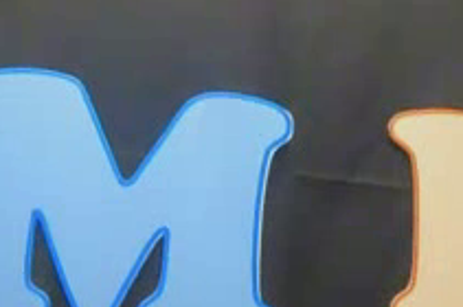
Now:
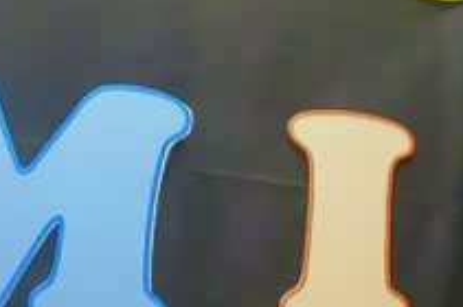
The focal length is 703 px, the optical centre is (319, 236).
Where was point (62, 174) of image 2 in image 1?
[165, 185]
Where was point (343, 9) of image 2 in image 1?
[433, 7]
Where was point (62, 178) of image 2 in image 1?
[165, 189]
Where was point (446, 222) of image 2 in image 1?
out of view
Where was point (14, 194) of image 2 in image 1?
[117, 206]
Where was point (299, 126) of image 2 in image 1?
[400, 126]
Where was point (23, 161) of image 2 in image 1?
[124, 173]
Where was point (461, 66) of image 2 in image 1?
out of view
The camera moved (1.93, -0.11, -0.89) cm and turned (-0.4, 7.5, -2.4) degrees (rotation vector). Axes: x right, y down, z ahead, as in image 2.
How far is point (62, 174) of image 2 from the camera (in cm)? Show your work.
In image 1: (165, 185)
Lens distortion: too large to triangulate
Estimated depth ~ 68.6 cm
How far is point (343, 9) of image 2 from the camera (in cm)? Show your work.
In image 1: (433, 7)
Lens distortion: too large to triangulate
Estimated depth ~ 89.0 cm
